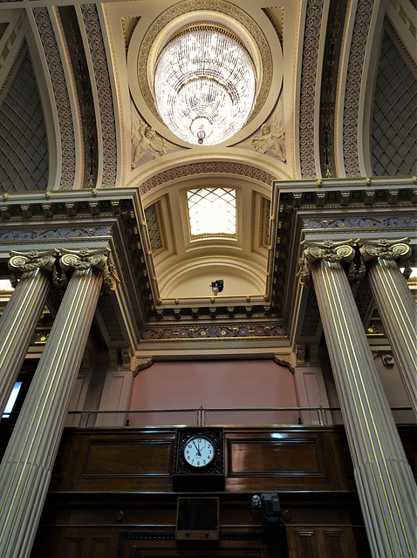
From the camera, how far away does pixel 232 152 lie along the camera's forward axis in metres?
9.45

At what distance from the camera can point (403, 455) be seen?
4.71 m

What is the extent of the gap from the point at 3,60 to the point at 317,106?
6192 mm

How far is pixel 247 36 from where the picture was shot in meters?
8.93

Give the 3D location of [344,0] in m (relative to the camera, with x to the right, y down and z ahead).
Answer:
(2.50, -5.14, 7.84)

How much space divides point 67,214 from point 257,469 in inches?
212

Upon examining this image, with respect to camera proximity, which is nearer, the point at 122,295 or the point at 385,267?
the point at 385,267

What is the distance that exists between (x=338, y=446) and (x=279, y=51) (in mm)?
7588

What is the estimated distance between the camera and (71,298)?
6.43 metres

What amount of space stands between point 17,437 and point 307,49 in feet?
27.2

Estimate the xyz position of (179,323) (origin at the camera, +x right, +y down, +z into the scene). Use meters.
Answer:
(-0.67, 1.01, 9.76)

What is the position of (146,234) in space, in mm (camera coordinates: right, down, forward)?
(-1242, -877, 8469)

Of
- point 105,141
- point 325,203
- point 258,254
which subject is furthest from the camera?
point 258,254

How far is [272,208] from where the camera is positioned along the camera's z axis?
8.00 m

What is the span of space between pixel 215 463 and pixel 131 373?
12.0ft

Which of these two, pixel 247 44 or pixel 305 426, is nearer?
pixel 305 426

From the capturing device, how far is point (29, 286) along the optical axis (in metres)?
6.68

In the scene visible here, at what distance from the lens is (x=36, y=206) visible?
25.6 feet

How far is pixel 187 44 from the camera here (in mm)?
9102

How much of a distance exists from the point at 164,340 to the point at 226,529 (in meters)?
4.79

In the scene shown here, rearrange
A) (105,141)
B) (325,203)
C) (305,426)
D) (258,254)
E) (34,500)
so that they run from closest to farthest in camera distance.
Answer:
(34,500) < (305,426) < (325,203) < (105,141) < (258,254)

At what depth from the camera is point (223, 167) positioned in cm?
965

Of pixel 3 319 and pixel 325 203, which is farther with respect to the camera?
pixel 325 203
